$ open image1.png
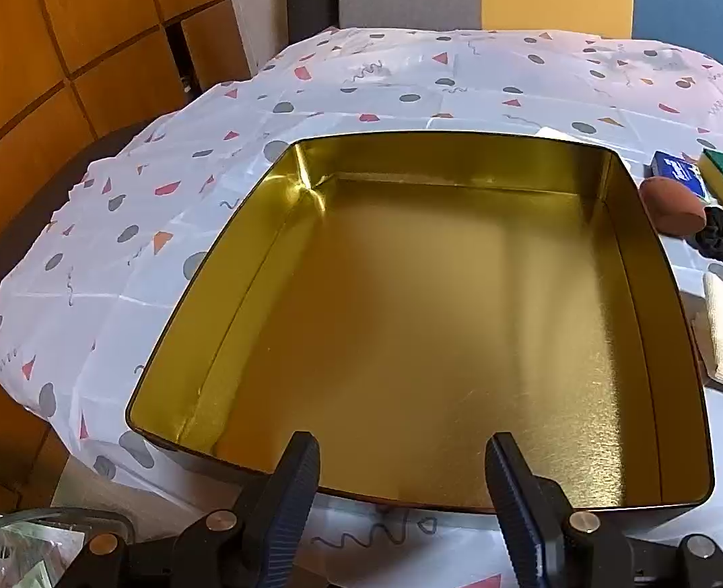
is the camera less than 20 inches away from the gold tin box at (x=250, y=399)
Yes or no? yes
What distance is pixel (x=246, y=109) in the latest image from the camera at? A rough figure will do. I'd estimate 22 inches.
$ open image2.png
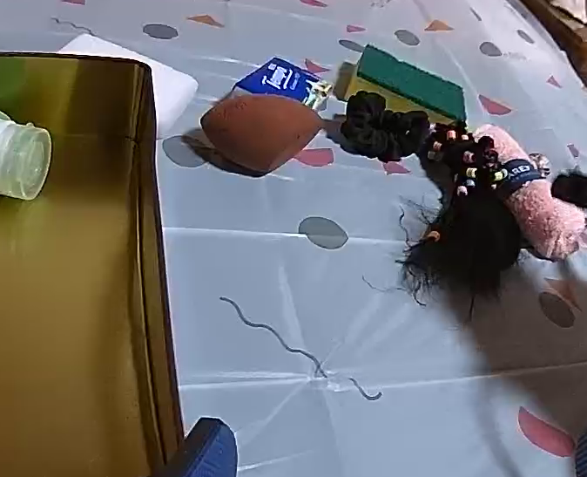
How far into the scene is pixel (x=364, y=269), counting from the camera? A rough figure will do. Its depth is about 12 inches.
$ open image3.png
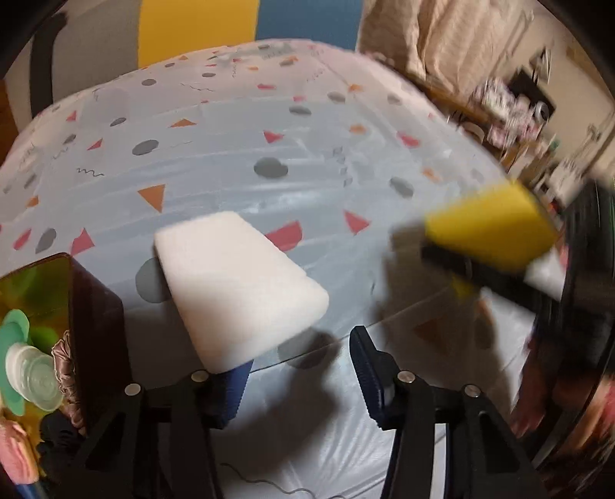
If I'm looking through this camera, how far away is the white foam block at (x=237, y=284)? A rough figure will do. Somewhere near 4 inches.
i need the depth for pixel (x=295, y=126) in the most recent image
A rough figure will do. I'd estimate 10 inches.
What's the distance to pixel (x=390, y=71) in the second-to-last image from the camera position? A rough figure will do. About 17 inches from the camera.
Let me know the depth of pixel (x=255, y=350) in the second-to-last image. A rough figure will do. It's 9 inches away.
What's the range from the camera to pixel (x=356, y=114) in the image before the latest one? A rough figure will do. Somewhere near 15 inches.
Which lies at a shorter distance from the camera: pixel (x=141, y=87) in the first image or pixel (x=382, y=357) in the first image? That's pixel (x=382, y=357) in the first image.
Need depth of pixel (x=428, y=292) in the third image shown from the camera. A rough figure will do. It's roughly 7 inches from the lens.
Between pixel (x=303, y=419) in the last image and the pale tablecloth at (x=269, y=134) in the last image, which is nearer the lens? The nearer one is pixel (x=303, y=419) in the last image.
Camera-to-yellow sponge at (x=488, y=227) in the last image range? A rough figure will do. It's roughly 5 inches from the lens.
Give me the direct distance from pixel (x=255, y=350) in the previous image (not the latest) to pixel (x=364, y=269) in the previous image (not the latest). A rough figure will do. Approximately 4 inches.
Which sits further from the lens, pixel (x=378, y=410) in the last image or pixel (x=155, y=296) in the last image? I think pixel (x=155, y=296) in the last image.
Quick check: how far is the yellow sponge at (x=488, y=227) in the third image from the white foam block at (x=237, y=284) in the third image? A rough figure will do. ~7 inches
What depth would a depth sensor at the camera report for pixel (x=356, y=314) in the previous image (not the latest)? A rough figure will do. Approximately 11 inches.
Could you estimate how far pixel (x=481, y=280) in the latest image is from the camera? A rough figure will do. Pixel (x=481, y=280) in the latest image sits about 4 inches away.
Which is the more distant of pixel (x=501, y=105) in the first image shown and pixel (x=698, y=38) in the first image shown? Pixel (x=698, y=38) in the first image shown is the more distant one.
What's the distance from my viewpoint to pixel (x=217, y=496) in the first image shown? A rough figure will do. 8 inches or so.
